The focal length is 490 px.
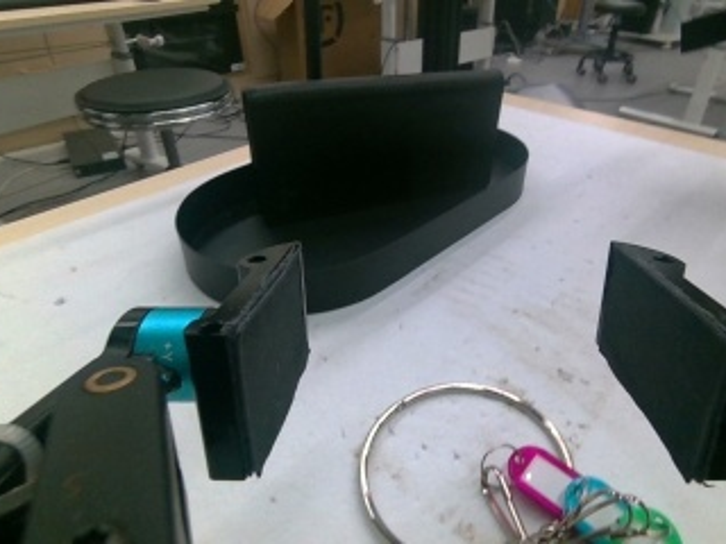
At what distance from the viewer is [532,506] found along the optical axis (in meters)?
0.18

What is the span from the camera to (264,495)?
0.20 meters

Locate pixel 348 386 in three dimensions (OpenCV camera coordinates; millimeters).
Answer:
(-6, 55, 237)

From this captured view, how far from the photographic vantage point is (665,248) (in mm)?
328

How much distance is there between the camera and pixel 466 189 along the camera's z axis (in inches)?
15.77

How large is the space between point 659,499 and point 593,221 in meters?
0.23

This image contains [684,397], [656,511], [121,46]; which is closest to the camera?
[684,397]

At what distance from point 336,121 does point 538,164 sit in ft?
0.71

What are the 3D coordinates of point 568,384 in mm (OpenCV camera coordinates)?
(100, 55, 231)

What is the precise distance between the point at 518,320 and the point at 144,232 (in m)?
0.27

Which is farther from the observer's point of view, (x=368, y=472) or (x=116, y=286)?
(x=116, y=286)

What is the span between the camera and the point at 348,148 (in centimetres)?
34.6

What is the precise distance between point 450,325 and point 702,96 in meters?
2.65

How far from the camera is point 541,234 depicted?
34.6 cm

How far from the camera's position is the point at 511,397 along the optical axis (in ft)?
0.74

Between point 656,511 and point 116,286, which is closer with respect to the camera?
point 656,511

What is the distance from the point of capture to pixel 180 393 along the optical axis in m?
0.08
